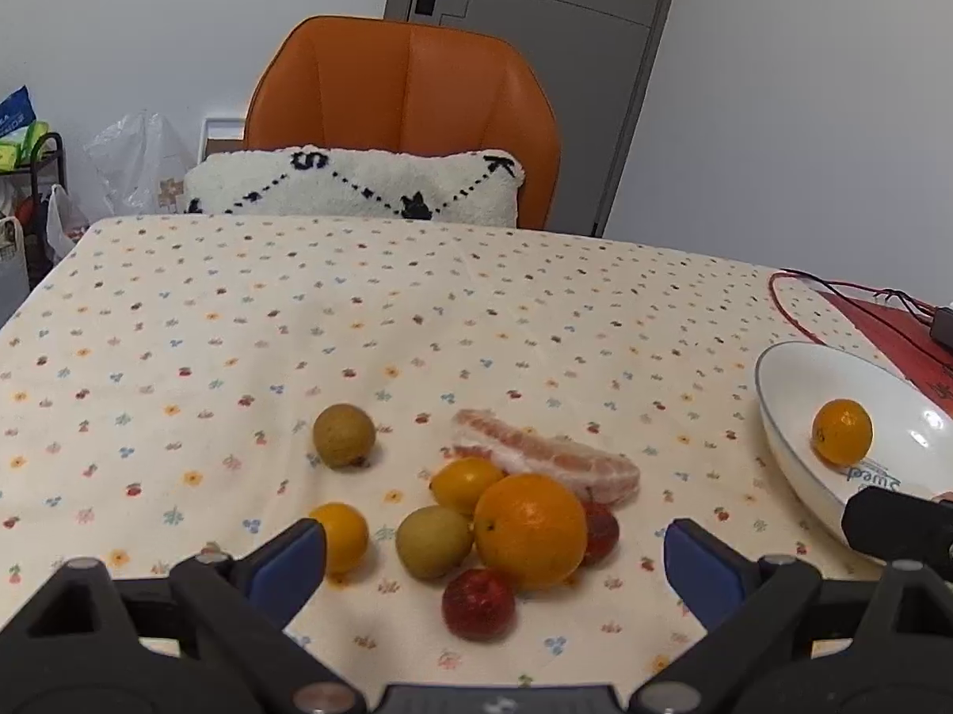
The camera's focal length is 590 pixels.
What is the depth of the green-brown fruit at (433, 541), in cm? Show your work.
Actual span ≈ 2.8 cm
Edge pixels: (401, 562), (467, 521)
Span in pixels = √((467 − 401)² + (562 − 521)²) = 78 px
Distance from the camera = focal length × actual span ÷ span in pixels = 590 × 2.8 ÷ 78 = 21.2 cm
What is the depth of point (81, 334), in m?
0.27
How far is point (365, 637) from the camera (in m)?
0.18
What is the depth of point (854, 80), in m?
0.98
